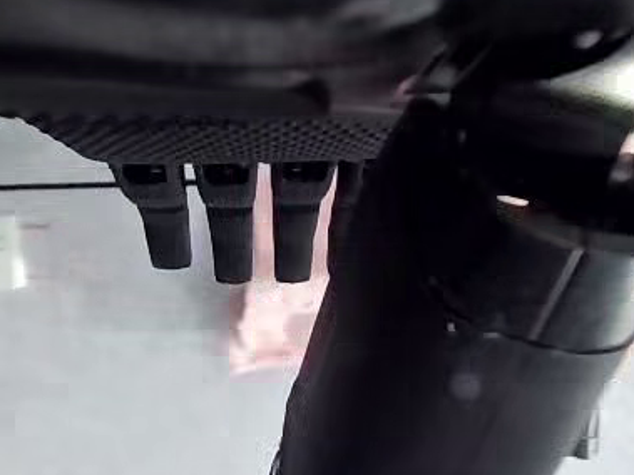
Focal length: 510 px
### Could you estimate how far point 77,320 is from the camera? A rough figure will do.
58 cm

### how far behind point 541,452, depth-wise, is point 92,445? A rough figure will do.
53 cm

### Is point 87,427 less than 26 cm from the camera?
no

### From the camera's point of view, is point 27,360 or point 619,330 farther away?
point 27,360

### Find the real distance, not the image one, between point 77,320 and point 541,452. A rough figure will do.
62 cm

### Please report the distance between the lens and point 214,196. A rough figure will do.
14 cm

